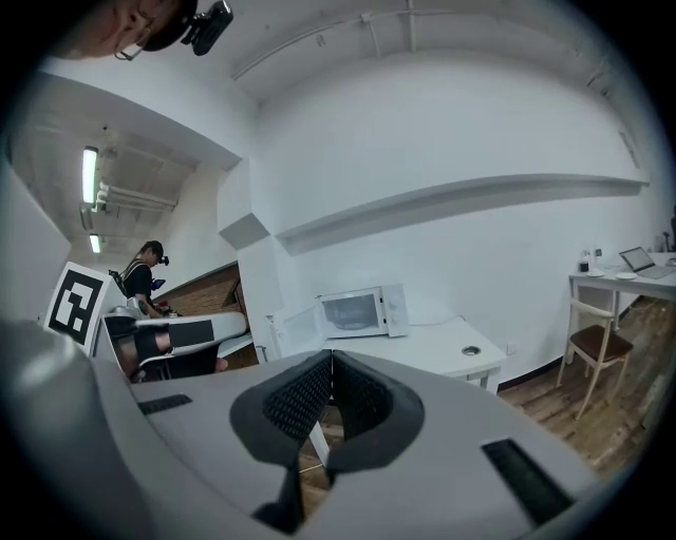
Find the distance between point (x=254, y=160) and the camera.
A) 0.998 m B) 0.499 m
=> A
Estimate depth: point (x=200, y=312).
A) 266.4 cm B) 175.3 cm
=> B
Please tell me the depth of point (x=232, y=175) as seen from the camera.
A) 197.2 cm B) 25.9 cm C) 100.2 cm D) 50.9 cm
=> C
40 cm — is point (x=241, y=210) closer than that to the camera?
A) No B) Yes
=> A
